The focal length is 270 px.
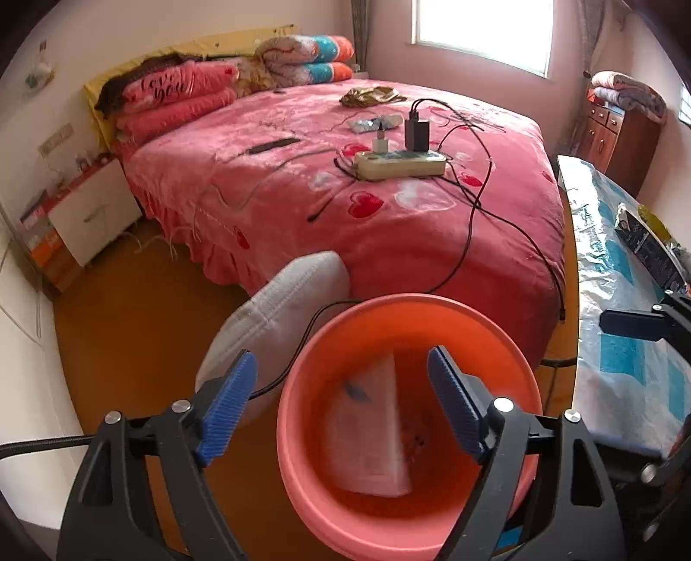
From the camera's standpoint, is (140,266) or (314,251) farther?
(140,266)

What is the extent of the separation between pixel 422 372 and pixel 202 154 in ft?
2.42

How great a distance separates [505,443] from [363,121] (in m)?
0.80

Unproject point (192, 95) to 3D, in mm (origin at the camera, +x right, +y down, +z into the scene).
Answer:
(-746, -935, 926)

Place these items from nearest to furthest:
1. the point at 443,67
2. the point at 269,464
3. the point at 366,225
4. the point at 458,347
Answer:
the point at 458,347 → the point at 366,225 → the point at 269,464 → the point at 443,67

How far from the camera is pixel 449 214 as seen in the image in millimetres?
340

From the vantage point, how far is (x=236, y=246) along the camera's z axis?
0.55 metres

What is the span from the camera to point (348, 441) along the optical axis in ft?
0.76

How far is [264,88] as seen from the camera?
4.386 ft

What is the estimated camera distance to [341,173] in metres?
0.45

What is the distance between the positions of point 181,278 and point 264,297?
2.683 ft

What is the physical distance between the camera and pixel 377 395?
0.831 feet

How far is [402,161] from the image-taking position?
42.2 cm

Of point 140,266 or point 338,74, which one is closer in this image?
point 140,266

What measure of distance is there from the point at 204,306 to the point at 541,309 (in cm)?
88.3

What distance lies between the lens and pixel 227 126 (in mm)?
821

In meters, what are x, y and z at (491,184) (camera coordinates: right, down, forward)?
(0.289, -0.189, 0.429)

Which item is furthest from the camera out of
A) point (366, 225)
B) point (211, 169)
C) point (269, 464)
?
point (211, 169)

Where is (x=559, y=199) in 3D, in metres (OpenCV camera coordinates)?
(0.488, -0.185, 0.422)

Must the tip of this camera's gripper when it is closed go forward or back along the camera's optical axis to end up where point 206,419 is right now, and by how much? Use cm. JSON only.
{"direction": "back", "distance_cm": 6.4}

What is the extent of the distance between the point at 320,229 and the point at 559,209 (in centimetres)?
48.4

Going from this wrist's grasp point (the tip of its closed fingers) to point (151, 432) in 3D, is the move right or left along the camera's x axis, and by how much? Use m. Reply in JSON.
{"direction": "left", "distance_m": 0.060}

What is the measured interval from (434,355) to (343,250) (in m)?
0.27

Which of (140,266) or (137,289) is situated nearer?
(137,289)

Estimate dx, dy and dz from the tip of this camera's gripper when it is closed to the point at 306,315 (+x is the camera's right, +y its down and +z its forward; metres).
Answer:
(-0.040, 0.004, 0.171)

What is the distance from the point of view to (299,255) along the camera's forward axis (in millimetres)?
412

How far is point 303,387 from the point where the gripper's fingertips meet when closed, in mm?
79
